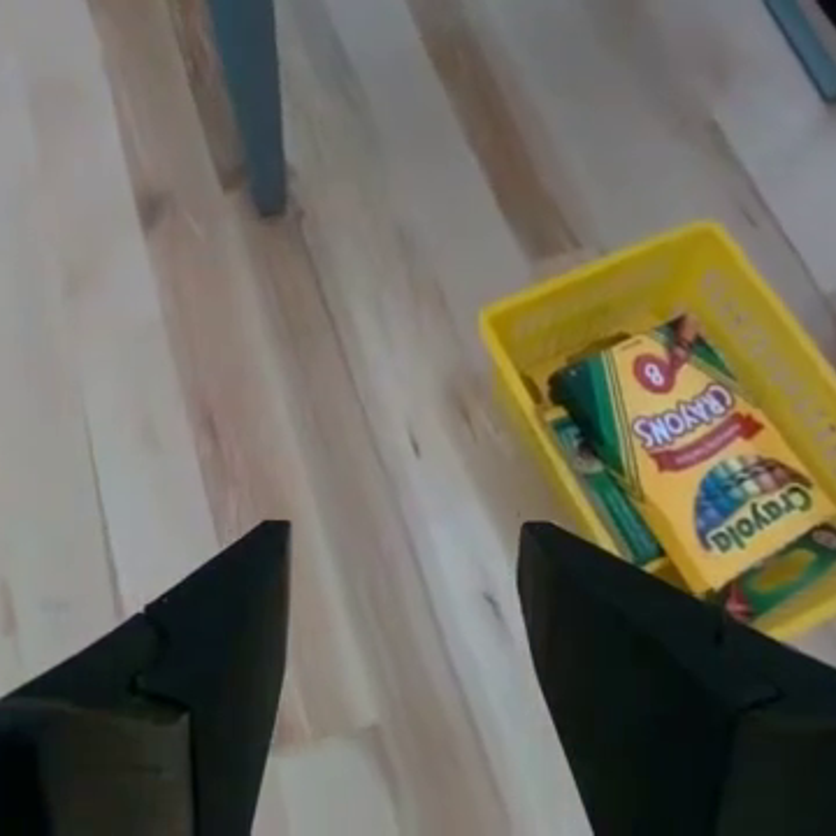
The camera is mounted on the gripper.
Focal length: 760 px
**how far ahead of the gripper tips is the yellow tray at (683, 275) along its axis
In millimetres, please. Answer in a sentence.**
Counting only the direction the gripper points, the yellow tray at (683, 275) is ahead of the jaw tips by 229 mm.

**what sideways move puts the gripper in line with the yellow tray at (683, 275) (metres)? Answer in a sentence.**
Measured left/right from the fingertips, the yellow tray at (683, 275) sits 0.139 m right.

